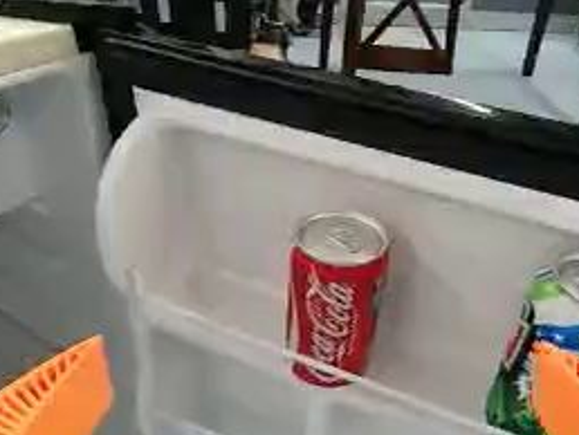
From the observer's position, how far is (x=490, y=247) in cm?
30.5

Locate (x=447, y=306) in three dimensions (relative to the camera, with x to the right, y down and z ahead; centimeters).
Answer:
(10.2, 5.7, 33.8)

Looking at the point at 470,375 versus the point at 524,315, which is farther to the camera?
the point at 470,375

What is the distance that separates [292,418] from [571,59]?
3418 millimetres

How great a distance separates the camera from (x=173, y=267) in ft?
1.322

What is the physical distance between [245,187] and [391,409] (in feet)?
0.565

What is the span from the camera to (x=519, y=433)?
282 millimetres

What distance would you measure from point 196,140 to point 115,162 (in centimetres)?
5.6

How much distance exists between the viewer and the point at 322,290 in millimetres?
295

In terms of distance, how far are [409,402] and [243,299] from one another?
0.147 m

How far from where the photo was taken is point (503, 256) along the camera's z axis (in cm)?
30.4

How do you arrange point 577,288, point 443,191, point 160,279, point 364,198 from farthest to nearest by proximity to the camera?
point 160,279 > point 364,198 > point 443,191 > point 577,288

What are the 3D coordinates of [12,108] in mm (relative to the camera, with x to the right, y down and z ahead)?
(-219, -86, 447)

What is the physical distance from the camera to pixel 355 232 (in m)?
0.312

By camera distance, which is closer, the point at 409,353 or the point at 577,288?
the point at 577,288

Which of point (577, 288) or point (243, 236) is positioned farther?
point (243, 236)

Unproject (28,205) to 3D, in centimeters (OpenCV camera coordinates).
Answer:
(-23.8, -1.1, 51.1)

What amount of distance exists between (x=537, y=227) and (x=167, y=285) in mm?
255

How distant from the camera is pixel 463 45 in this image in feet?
10.884

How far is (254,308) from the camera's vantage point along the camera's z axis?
0.390 m

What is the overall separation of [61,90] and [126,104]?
5.2 centimetres

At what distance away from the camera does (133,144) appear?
0.342m

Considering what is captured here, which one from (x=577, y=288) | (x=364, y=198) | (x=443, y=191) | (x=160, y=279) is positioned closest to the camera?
(x=577, y=288)
